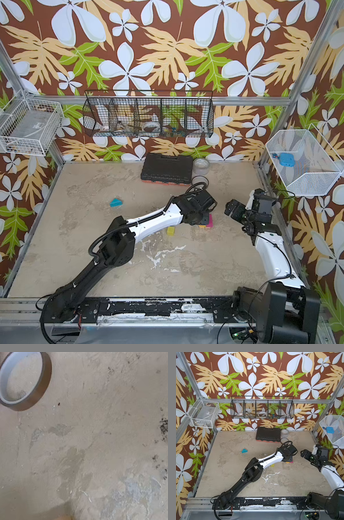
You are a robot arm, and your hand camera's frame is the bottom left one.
Looking through the camera, the spot at 24,446 is about 0.318 meters away.
Looking through the camera, the spot at 41,510 is about 0.279 meters away.
Looking through the camera, the spot at 12,381 is about 0.365 meters away.
